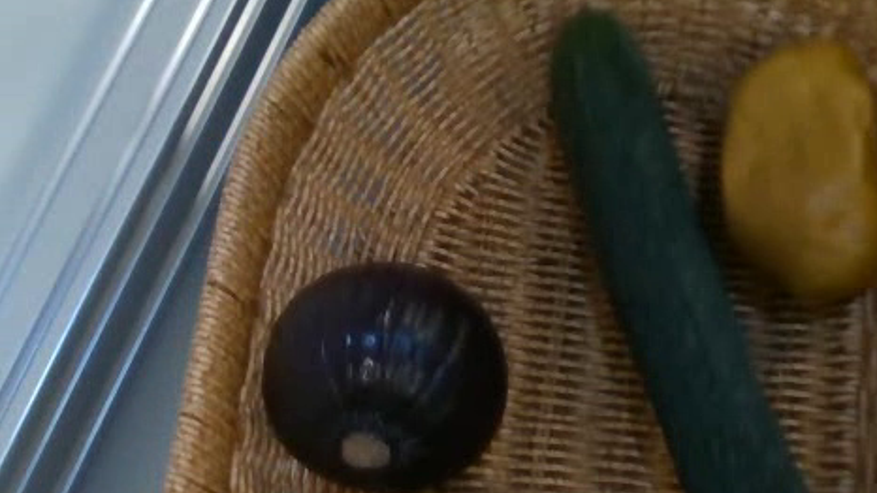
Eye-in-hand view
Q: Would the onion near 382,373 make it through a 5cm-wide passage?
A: no
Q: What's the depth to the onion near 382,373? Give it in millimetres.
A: It's about 356mm away.
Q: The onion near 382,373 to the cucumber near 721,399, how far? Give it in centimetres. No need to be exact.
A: Around 11cm, point to point.
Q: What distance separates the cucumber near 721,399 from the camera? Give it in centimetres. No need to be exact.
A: It's roughly 36cm from the lens.
